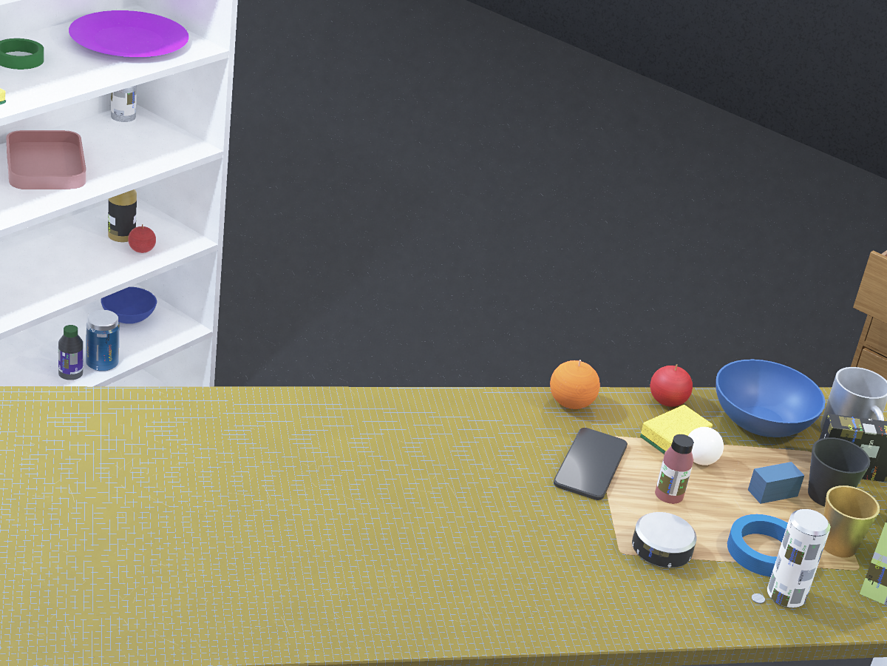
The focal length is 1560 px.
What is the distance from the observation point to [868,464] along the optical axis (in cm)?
226.6

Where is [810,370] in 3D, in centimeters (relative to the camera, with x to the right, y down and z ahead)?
(99.8, 10.1, 424.0)

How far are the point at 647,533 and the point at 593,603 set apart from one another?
0.14m

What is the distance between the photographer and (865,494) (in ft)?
7.22

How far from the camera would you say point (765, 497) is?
2.27 meters

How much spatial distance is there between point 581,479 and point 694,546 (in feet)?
0.68

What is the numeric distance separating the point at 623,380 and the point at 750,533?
1.87 m

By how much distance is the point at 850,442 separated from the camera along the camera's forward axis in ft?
7.57

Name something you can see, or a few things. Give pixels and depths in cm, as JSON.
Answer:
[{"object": "bottle", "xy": [675, 470], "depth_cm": 222.0}, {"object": "can", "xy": [798, 558], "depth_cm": 204.3}]

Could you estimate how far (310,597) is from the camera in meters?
1.99

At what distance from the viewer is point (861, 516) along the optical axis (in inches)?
87.04

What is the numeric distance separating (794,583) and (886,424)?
0.39m

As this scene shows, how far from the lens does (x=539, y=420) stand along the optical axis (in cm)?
238.4

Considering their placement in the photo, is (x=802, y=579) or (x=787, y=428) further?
(x=787, y=428)

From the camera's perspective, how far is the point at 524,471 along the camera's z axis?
2.27 metres

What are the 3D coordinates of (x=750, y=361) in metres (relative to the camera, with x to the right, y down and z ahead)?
(0.492, 0.046, 2.497)

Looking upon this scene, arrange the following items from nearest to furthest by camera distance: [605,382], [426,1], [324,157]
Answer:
1. [605,382]
2. [324,157]
3. [426,1]

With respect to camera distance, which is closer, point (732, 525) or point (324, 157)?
point (732, 525)
